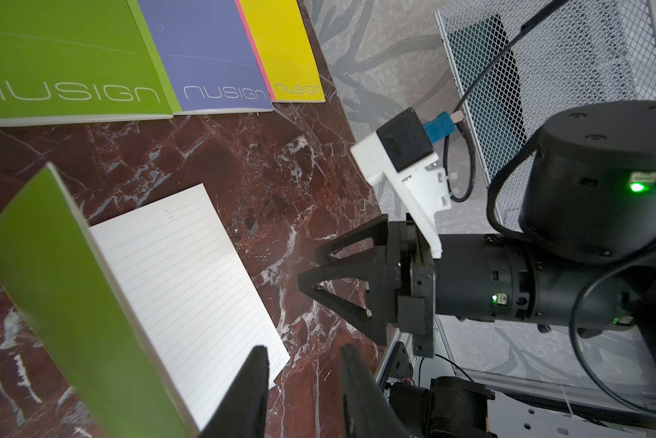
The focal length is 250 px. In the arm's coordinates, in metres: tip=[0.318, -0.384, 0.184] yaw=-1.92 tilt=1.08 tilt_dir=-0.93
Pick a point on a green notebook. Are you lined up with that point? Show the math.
Green notebook: at (54, 61)
Spot straight below the gripper: (161, 336)
Error right in the image ~ -0.114 m
Error up in the image ~ 0.184 m
Image right, in the arm's axes = (cos(yaw), sin(yaw)) = (cos(-1.92), sin(-1.92)) = (-0.342, -0.940)
Image up, in the arm's axes = (-sin(yaw), cos(yaw)) = (0.940, -0.342)
Move = error right * image right + error up * image up = -0.114 * (-0.342, -0.940) + 0.184 * (0.940, -0.342) = (0.212, 0.044) m
Target = tip + move = (0.318, -0.384) + (0.212, 0.044) = (0.530, -0.340) m
Length of the move = sqrt(0.212**2 + 0.044**2) = 0.217 m
Lined up (within 0.02 m)? 0.217 >= 0.02, so no
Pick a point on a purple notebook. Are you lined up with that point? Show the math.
Purple notebook: at (198, 31)
Spot straight below the gripper: (161, 336)
Error right in the image ~ -0.025 m (as if seen from straight overhead; perspective puts the point's pixel right of the landing spot)
Error up in the image ~ 0.305 m
Image right, in the arm's axes = (cos(yaw), sin(yaw)) = (cos(-1.92), sin(-1.92)) = (-0.342, -0.940)
Image up, in the arm's axes = (-sin(yaw), cos(yaw)) = (0.940, -0.342)
Move = error right * image right + error up * image up = -0.025 * (-0.342, -0.940) + 0.305 * (0.940, -0.342) = (0.295, -0.081) m
Target = tip + move = (0.318, -0.384) + (0.295, -0.081) = (0.613, -0.465) m
Length of the move = sqrt(0.295**2 + (-0.081)**2) = 0.306 m
Lined up (within 0.02 m)? 0.306 >= 0.02, so no
